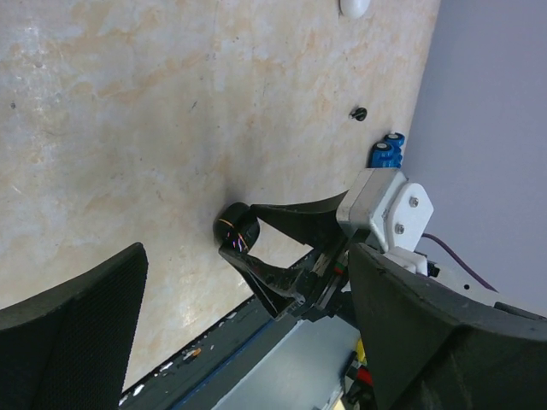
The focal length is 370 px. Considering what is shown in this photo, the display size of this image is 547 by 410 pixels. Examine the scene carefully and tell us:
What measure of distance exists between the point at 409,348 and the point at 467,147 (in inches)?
30.15

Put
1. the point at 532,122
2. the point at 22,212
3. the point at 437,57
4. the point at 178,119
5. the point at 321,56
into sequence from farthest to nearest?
the point at 437,57, the point at 532,122, the point at 321,56, the point at 178,119, the point at 22,212

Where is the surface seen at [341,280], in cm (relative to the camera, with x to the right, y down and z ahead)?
(4.4, 5.0, 24.9)

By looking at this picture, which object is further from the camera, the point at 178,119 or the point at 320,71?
the point at 320,71

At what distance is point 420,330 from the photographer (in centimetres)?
8.9

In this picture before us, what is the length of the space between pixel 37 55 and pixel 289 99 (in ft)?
0.785

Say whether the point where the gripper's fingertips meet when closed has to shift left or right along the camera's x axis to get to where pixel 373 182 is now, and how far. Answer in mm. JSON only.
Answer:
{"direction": "right", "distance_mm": 67}

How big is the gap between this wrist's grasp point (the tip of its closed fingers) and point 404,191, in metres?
0.101

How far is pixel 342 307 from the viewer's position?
0.259 meters

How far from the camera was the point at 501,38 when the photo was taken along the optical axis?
668 mm

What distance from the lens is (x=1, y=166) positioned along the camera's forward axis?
176 millimetres

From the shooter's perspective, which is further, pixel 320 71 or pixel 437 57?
pixel 437 57

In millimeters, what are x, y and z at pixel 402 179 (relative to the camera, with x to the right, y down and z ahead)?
(70, -14, 207)

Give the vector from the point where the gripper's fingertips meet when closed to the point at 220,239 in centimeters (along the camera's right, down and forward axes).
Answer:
(-3.8, 1.2, 18.6)

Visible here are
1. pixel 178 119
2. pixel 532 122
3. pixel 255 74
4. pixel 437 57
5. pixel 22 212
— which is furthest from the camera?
pixel 437 57

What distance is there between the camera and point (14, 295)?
0.201m

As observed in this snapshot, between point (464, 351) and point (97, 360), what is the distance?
0.088 metres

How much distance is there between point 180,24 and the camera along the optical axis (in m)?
0.238

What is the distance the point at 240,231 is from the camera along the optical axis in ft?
1.080

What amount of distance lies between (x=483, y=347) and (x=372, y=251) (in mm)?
76

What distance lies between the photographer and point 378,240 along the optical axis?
0.198 metres

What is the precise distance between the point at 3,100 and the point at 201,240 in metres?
0.189

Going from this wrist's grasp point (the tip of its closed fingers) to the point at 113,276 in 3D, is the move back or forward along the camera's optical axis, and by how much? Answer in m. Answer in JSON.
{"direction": "back", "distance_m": 0.043}

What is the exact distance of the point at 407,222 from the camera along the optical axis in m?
0.208

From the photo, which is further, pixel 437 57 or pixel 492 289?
pixel 492 289

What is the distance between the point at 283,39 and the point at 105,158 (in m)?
0.197

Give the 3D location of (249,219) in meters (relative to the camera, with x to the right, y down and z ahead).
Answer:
(-0.022, 0.013, 0.338)
